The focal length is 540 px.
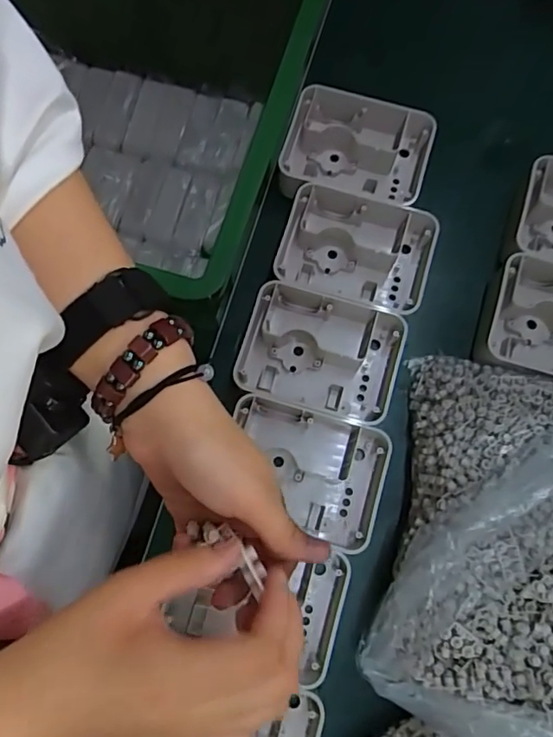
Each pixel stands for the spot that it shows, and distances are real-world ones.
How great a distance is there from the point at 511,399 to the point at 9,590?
0.350m

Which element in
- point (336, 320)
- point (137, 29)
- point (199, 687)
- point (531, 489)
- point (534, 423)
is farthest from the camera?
point (137, 29)

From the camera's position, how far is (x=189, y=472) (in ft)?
0.809

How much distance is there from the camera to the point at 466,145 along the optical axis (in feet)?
1.900

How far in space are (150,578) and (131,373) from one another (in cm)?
9.0

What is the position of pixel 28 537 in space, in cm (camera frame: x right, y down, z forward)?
(-13.4, 9.2, 29.0)

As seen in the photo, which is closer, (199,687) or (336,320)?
(199,687)

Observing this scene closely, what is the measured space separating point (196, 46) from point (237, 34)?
0.067 meters

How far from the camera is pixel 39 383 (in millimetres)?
248

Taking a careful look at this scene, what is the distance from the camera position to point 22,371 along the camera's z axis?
168 millimetres

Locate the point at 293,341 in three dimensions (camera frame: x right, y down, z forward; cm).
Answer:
(1.5, -2.4, 47.9)

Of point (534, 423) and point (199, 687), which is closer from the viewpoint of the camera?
point (199, 687)

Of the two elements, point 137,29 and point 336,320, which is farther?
point 137,29

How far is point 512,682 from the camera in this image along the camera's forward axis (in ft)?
1.190

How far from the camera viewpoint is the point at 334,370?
0.475m

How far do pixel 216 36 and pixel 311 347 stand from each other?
562 mm

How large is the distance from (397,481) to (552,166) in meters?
0.314

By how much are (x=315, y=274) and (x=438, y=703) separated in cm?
34.5

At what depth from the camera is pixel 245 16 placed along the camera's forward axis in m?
0.747

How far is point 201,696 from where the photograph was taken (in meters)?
0.202

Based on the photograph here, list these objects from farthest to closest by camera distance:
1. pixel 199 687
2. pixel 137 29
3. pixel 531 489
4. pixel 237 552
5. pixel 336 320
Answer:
pixel 137 29 > pixel 336 320 > pixel 531 489 > pixel 237 552 > pixel 199 687

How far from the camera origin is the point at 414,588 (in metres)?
0.366

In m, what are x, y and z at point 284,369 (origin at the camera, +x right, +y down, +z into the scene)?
(0.007, 0.001, 0.475)
